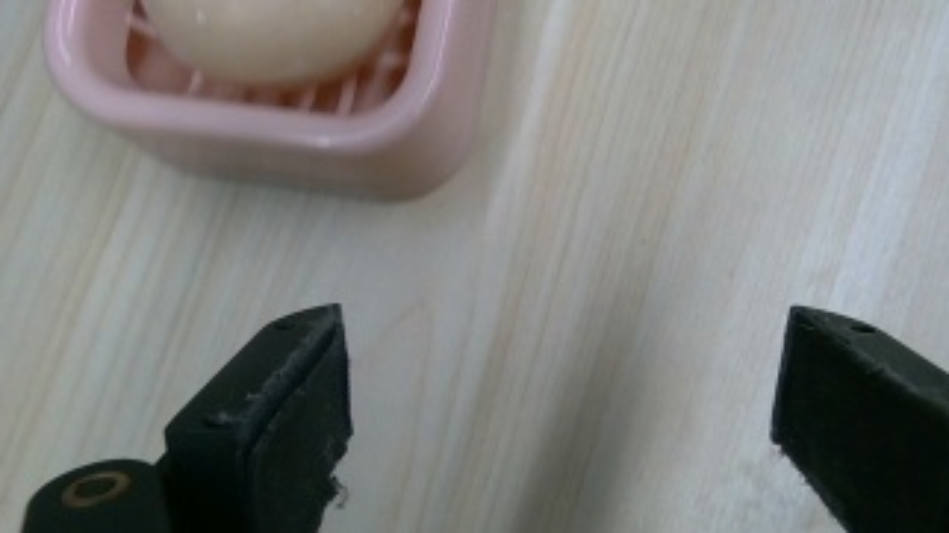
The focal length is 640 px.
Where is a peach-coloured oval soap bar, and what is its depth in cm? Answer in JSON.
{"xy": [269, 19], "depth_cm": 11.8}
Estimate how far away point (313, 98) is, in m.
0.13
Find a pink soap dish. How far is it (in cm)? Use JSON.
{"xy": [366, 133], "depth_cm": 12.1}
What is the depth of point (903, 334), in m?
0.14
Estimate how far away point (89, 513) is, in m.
0.06
